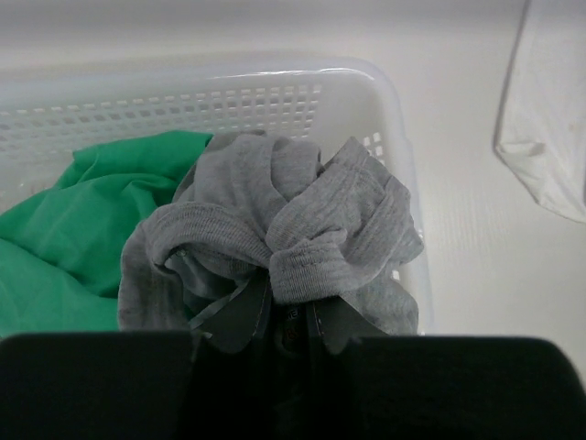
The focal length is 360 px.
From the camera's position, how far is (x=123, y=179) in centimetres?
25.3

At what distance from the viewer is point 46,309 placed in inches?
8.47

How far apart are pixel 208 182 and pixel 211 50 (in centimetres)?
24.2

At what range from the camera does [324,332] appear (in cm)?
7.6

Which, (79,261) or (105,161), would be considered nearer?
(79,261)

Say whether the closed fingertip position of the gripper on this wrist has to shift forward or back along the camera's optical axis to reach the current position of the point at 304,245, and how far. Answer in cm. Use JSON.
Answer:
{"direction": "back", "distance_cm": 3.0}

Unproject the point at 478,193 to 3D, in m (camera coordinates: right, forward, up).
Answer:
(0.192, 0.374, 0.033)

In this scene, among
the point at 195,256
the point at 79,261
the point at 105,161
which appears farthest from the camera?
the point at 105,161

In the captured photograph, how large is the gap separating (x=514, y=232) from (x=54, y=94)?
42.5 cm

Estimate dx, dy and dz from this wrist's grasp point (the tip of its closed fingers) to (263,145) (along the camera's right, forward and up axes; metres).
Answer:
(-0.012, 0.006, 0.052)

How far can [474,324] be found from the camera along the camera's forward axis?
0.373m

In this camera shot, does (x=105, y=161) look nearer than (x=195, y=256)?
No

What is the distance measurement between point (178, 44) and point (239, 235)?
0.925 ft

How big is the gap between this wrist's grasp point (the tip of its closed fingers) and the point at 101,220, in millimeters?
158

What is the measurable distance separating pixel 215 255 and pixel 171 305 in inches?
1.21

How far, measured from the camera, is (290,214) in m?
0.126

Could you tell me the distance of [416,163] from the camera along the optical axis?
364mm

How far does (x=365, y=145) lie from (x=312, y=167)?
0.146 m

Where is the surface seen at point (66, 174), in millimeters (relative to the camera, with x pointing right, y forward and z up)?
(-182, 283, 41)

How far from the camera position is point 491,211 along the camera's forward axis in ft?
1.232

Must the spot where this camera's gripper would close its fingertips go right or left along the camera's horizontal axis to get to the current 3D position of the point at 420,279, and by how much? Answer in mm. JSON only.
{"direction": "right", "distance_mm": 91}

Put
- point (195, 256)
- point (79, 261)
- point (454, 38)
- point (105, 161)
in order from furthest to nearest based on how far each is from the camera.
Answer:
point (454, 38)
point (105, 161)
point (79, 261)
point (195, 256)

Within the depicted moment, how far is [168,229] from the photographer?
0.431ft

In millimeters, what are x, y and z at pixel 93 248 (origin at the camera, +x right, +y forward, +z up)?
(-132, 234, -15)

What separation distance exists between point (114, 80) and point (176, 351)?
24.5 centimetres

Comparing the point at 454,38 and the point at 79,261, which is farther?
the point at 454,38

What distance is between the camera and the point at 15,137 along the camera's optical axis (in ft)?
0.839
